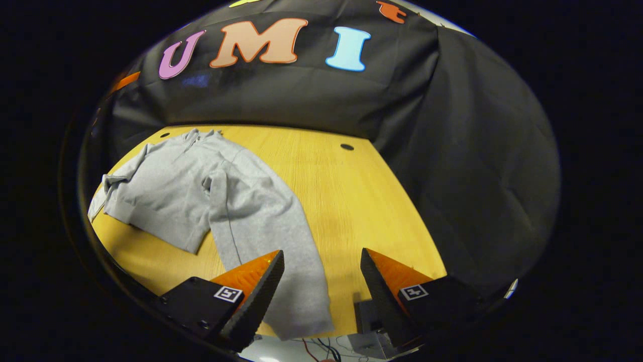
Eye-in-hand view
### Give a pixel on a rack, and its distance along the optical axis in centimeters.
can't see any rack

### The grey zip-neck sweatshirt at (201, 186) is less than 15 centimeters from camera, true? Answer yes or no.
no

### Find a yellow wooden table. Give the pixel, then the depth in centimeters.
(351, 201), 36.7 centimeters

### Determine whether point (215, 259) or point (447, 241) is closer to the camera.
point (215, 259)

